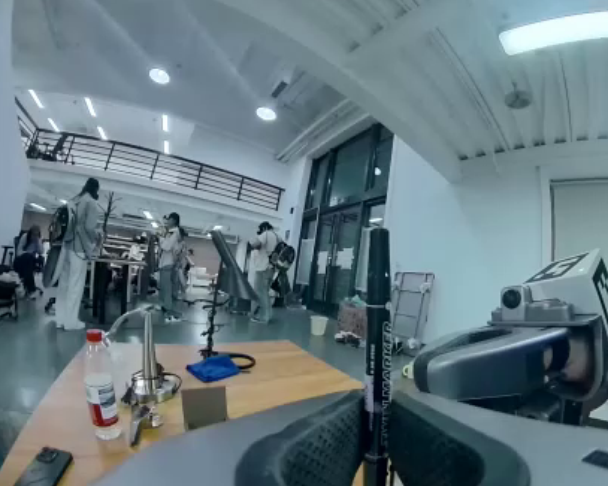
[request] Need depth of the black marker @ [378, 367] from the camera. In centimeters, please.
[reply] Around 8.3 cm.
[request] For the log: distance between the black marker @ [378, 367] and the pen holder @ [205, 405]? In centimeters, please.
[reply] Looks like 43.6 cm.
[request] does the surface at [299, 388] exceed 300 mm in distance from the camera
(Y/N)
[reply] Y
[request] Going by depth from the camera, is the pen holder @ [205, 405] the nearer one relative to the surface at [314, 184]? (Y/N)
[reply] Y
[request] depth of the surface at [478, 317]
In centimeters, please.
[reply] 187.1 cm.
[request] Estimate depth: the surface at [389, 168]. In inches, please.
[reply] 161.1 in or so.
